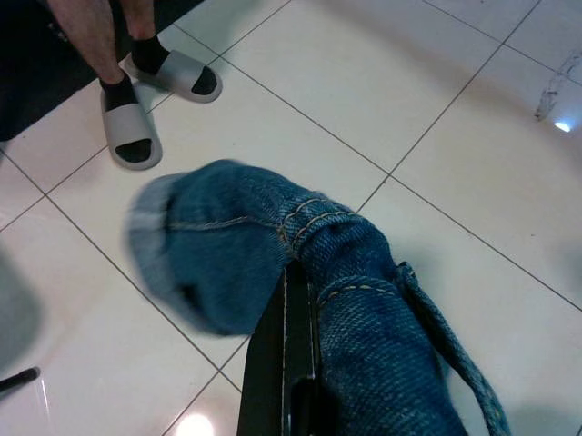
Input: What distance is there between the point at (x=129, y=179) and the point at (x=37, y=330) (centimetres)? Answer in JSON.
Output: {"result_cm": 35.4}
Input: Next: the point at (x=447, y=42) or the point at (x=320, y=384), which is closer to the camera? Answer in JSON.
Output: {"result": "point at (x=320, y=384)"}
Input: Find the distance between the point at (x=436, y=216) and the camera. Report lengths in centimetres. Answer in JSON.
Output: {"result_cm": 83.8}
Input: Which one is more distant from the lens: the point at (x=219, y=111) or the point at (x=37, y=330)? Answer in JSON.
Output: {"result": "point at (x=219, y=111)"}
